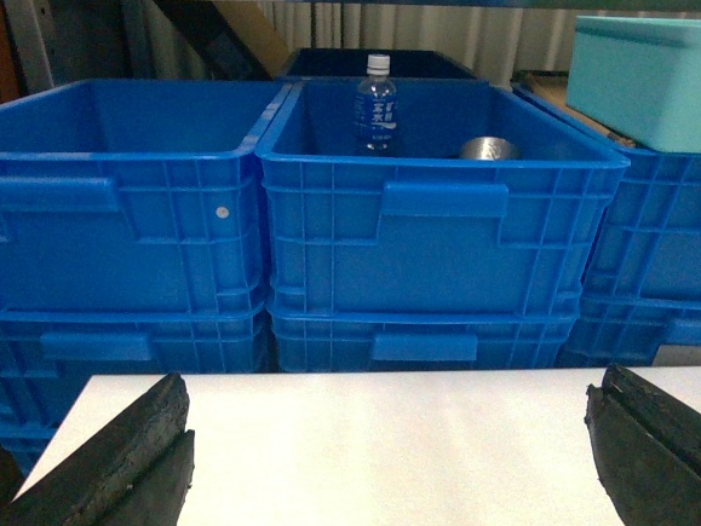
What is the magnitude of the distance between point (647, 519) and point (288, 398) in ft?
1.27

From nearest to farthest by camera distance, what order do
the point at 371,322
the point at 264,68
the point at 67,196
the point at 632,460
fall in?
the point at 632,460 < the point at 67,196 < the point at 371,322 < the point at 264,68

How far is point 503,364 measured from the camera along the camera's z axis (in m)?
0.51

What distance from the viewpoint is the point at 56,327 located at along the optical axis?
18.52 inches

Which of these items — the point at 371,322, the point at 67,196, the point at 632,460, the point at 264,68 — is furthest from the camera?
the point at 264,68

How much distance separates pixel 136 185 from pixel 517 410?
1.259 feet

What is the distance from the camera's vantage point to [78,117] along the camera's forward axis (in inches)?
27.14

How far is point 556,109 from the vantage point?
630mm

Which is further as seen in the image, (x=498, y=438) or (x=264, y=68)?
(x=264, y=68)

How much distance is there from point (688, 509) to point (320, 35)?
6.282 feet

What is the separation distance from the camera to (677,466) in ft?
0.26

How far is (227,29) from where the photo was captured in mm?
1140

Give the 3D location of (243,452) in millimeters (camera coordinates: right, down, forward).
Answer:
(-87, 156, 394)

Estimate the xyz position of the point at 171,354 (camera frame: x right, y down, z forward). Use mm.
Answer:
(-179, 93, 486)

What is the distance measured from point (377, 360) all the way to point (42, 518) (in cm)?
44.9

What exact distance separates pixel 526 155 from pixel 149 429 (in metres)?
0.62

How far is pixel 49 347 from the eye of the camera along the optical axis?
18.38 inches

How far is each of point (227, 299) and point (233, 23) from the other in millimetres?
932

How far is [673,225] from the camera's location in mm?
479

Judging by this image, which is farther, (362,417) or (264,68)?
(264,68)

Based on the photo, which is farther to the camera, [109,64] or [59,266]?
[109,64]

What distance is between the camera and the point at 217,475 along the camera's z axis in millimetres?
375

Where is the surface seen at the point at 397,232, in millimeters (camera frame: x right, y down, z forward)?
(41, -26, 432)
